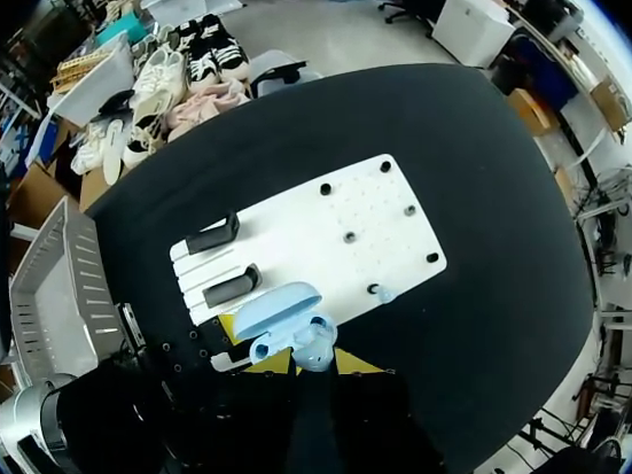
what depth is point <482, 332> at Roughly 24.8 centimeters.
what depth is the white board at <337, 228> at Roughly 26.3 centimeters.
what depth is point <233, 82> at Roughly 51.7 centimeters.
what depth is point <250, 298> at Roughly 24.5 centimeters.
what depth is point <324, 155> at Roughly 29.3 centimeters.
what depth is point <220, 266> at Roughly 25.3 centimeters.
